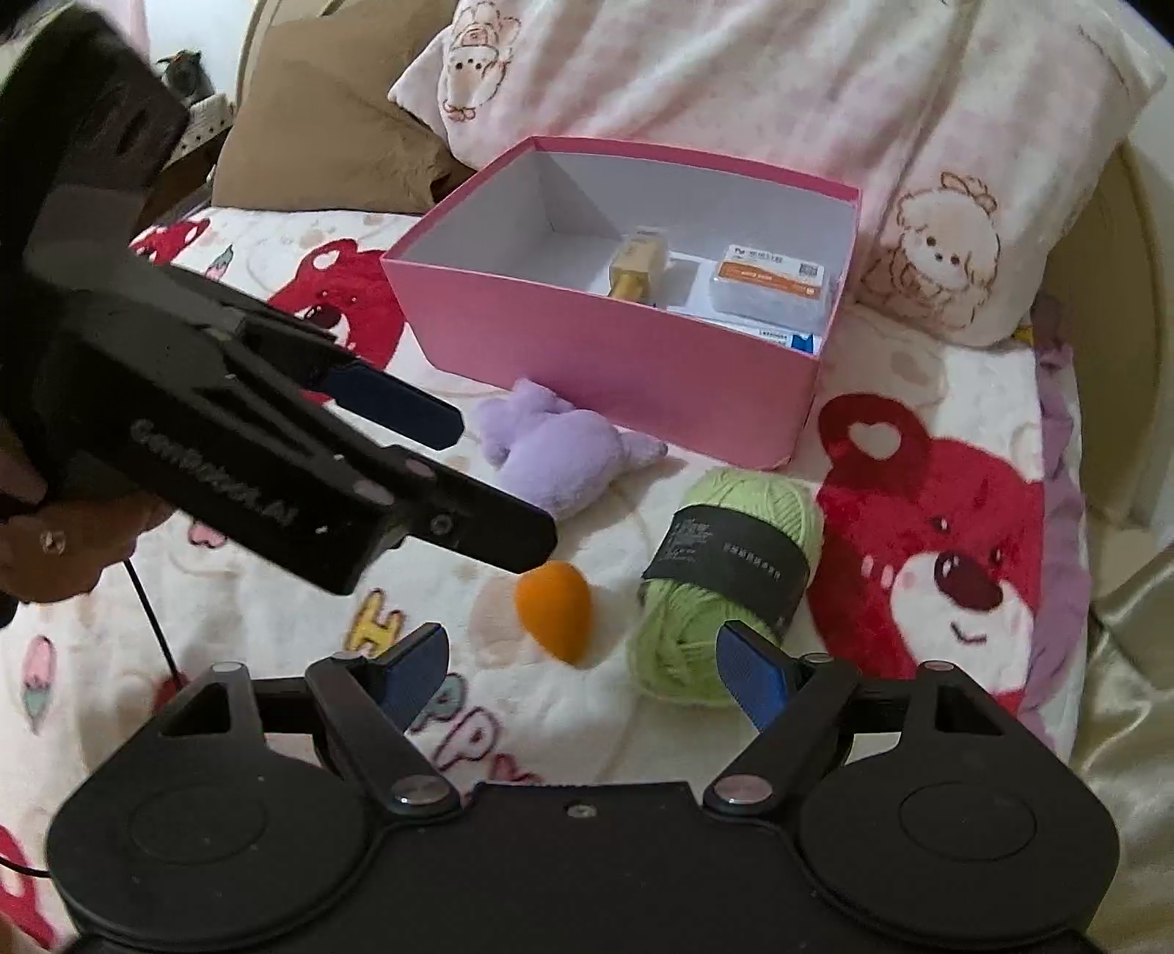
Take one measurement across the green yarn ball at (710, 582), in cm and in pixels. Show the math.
Actual span ≈ 7.0 cm
Edge pixels: (653, 557), (792, 619)
Apparent span = sqrt((792 - 653)^2 + (619 - 557)^2) = 152 px
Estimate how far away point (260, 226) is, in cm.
61.6
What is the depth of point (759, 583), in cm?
22.1
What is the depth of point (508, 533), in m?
0.137
